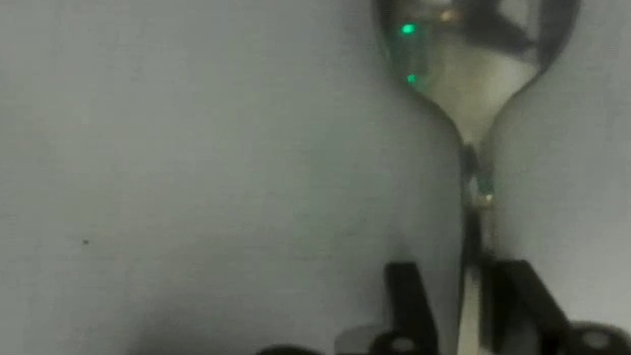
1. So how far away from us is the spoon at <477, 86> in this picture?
148 mm
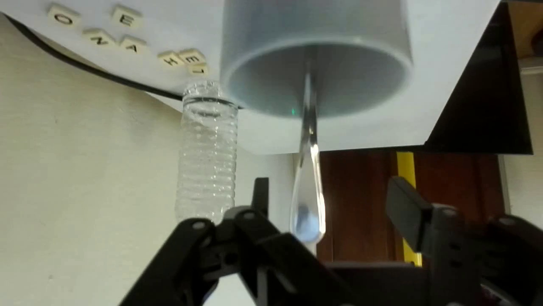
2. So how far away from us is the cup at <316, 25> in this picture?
115 mm
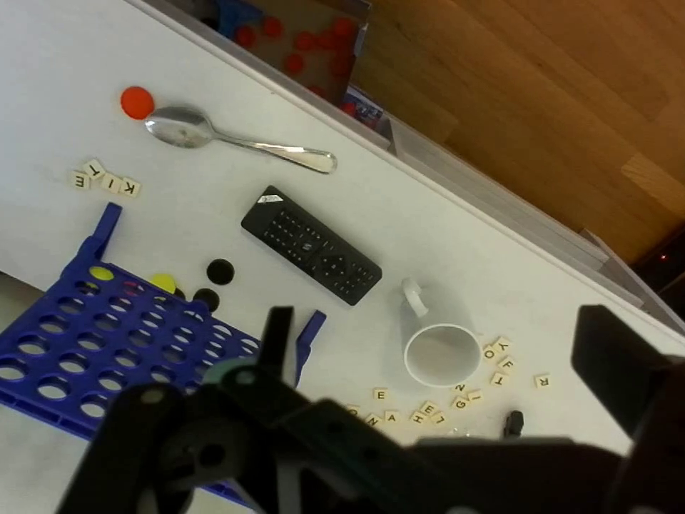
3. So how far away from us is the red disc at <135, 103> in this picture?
533 mm
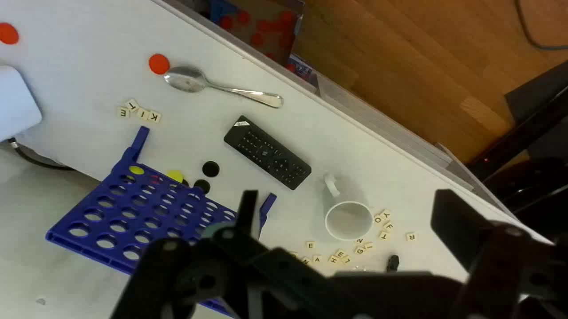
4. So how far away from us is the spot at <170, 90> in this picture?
552 mm
